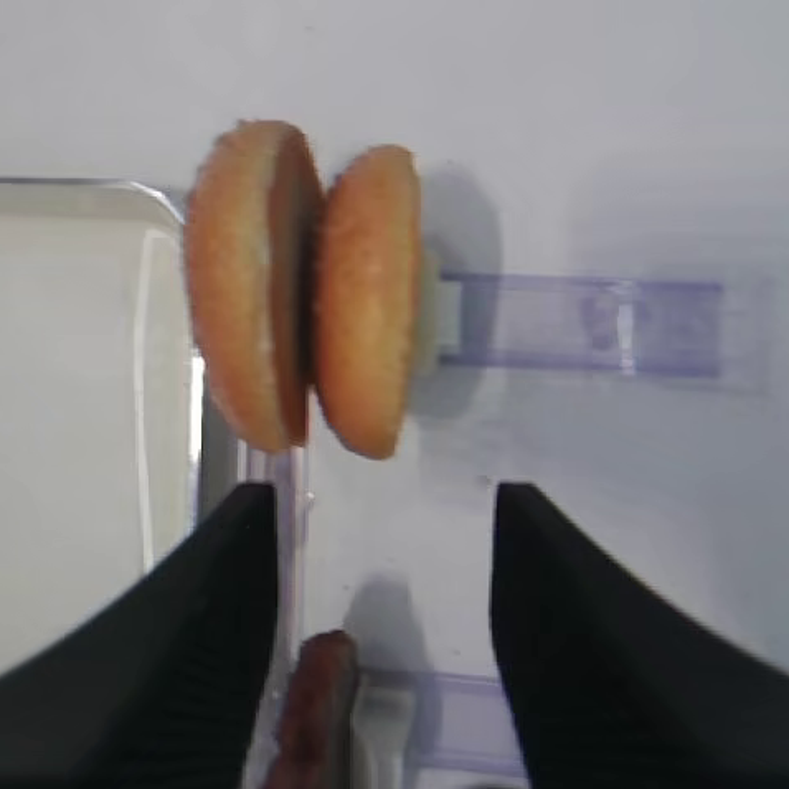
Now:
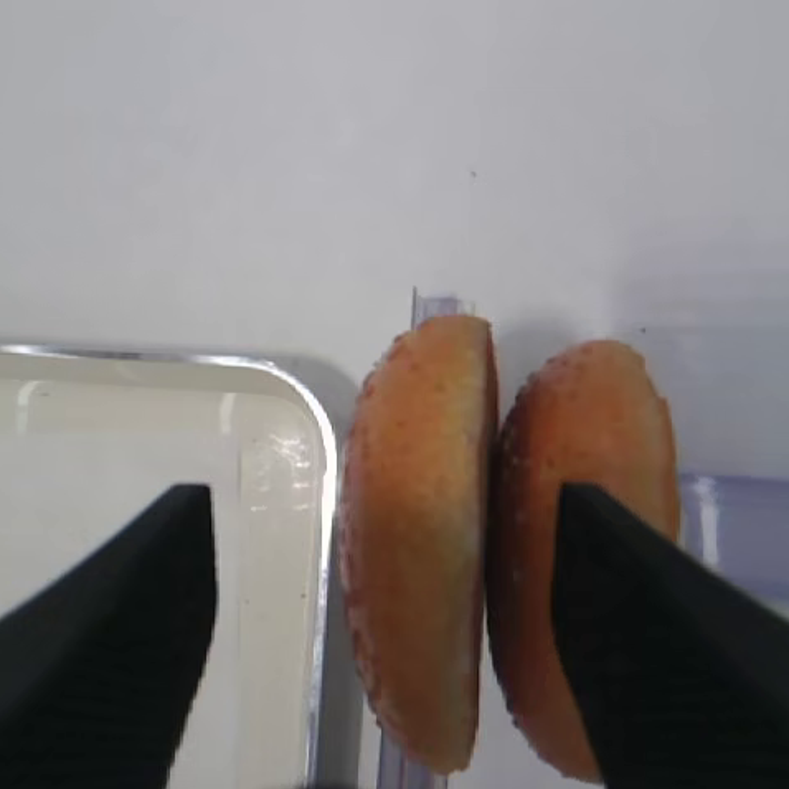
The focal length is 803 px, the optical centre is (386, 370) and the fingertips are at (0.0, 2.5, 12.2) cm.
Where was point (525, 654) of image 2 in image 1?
[329, 370]
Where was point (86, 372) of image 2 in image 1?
out of view
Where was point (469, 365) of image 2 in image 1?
[267, 141]
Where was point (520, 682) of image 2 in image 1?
[328, 400]
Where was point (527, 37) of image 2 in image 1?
out of view
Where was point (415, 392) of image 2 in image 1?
[227, 159]
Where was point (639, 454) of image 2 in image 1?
[394, 211]
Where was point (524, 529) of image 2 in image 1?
[320, 274]
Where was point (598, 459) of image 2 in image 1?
[366, 216]
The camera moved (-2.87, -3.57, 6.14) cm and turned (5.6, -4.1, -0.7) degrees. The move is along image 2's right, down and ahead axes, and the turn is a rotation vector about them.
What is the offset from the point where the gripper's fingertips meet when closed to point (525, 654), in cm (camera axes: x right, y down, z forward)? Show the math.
In image 1: (329, 370)
Lens distortion: small
Without the rotation = (329, 370) rotated by (-5.6, 4.1, 0.7) degrees = (386, 448)
Shift in y = 448 − 654 = -206 px
Pixels from centre = 448 − 370 = 78 px
Depth = (focal length × move down − pixels from centre × move ahead) / shift = (803 × (-3.57) − 78 × 6.14) / (-206) = (-2866.71 − 478.92) / (-206) = -3345.63 / (-206) = 16.2 cm
Right of the camera = (x − centre x) × depth / focal length = (525 − 386) × 16.2 / 803 = 2.8 cm
Down from the camera = (y − centre y) × depth / focal length = (654 − 370) × 16.2 / 803 = 5.7 cm
Offset = (right, down, depth) − fingertips = (2.8, 5.7, 16.2) − (0.0, 2.5, 12.2) = (2.8, 3.2, 4.0) cm
Between the fingers? no
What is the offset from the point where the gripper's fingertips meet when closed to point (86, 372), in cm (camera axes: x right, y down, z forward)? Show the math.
In image 1: out of view, so can't triangulate
Estimated depth ≈ 25.9 cm
Right of the camera = (x − centre x) × depth / focal length = (86 − 386) × 25.9 / 803 = -9.7 cm
Down from the camera = (y − centre y) × depth / focal length = (372 − 370) × 25.9 / 803 = 0.1 cm
Offset = (right, down, depth) − fingertips = (-9.7, 0.1, 25.9) − (0.0, 2.5, 12.2) = (-9.7, -2.4, 13.7) cm
Between the fingers? no
